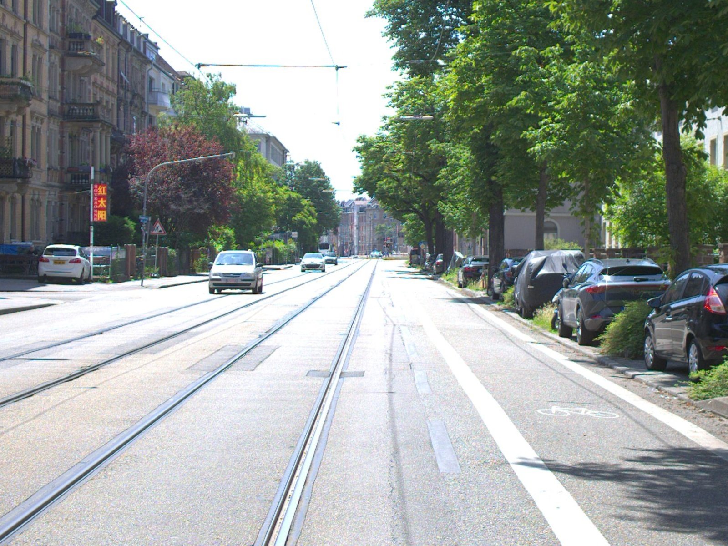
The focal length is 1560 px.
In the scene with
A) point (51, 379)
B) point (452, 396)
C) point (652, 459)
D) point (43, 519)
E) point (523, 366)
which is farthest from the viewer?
point (523, 366)

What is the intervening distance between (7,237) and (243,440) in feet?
199

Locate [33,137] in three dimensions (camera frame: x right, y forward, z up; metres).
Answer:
(-16.07, 75.84, 6.57)

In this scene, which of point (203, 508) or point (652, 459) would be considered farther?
point (652, 459)

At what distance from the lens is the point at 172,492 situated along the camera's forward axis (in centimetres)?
966

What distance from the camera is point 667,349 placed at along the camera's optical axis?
21.3m

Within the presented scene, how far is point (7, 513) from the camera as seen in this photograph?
8.73m

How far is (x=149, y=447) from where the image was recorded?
1177 centimetres

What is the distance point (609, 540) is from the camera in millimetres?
8276

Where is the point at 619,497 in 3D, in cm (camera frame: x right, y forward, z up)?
(160, 981, -141)

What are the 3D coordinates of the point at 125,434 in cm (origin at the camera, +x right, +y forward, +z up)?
(-191, 1249, -128)

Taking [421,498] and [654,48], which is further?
[654,48]

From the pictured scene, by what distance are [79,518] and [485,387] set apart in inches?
367

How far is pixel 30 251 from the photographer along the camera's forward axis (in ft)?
235

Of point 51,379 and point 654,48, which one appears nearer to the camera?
point 51,379

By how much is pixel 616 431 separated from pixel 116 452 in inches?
184

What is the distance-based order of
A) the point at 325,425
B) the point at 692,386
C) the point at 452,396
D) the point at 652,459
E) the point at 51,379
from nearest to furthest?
the point at 652,459
the point at 325,425
the point at 452,396
the point at 51,379
the point at 692,386

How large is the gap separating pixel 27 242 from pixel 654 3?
2044 inches

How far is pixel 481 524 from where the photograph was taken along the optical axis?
8.60 meters

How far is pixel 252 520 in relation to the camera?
8722 millimetres

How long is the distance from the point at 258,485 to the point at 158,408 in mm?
4781

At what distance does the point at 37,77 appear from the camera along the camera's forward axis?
71.1 meters

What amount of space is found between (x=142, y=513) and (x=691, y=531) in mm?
3064
